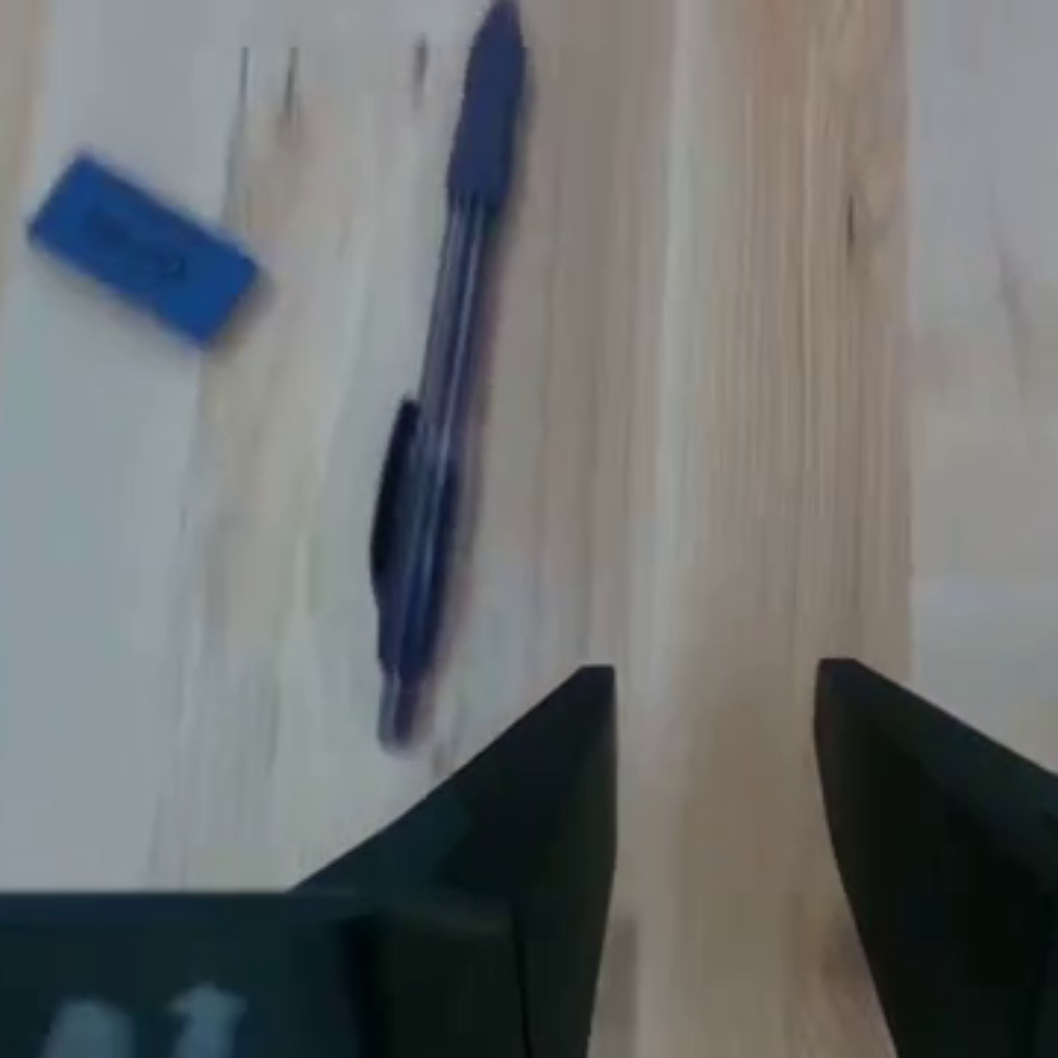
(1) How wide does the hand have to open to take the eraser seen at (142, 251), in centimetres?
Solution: It measures about 2.0 centimetres.
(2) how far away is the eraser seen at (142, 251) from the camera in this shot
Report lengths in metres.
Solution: About 0.180 metres.
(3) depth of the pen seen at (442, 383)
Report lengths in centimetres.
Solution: That's 17.4 centimetres.
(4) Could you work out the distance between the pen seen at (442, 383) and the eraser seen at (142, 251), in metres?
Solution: About 0.064 metres.
